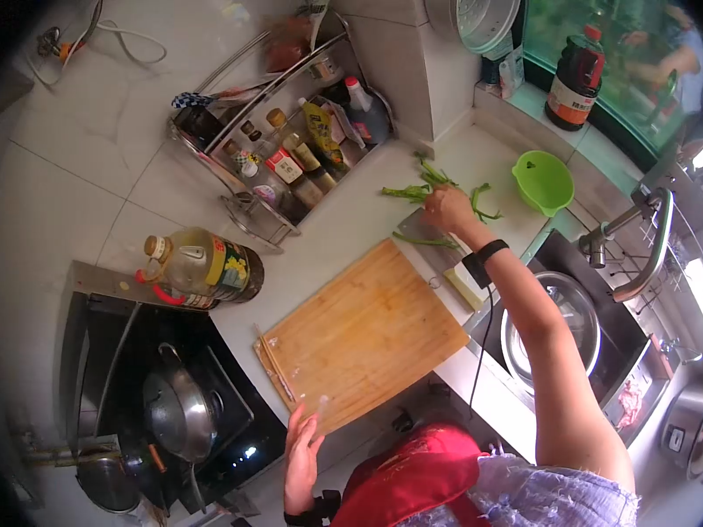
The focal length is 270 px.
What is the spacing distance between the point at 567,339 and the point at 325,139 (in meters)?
0.66

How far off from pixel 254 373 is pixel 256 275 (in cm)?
27.2

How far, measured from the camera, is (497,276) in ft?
1.25

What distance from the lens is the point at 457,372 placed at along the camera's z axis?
0.53 meters

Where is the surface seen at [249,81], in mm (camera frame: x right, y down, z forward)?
(-228, -400, 466)

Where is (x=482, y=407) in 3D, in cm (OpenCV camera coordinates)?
(28.7, 31.8, 48.7)

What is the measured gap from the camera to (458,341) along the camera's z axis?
0.54 meters

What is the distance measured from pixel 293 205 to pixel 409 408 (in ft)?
3.64

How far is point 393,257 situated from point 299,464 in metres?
0.48

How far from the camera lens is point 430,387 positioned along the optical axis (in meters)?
1.17

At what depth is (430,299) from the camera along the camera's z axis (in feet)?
1.88

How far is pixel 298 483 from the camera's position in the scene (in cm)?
31.5

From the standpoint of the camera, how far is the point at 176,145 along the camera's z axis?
0.47 meters

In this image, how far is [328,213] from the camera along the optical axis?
717 millimetres

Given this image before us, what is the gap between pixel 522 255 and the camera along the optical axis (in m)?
0.54

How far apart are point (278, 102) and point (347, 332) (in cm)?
59.9

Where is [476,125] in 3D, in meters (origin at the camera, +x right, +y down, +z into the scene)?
(0.357, -0.407, 0.655)
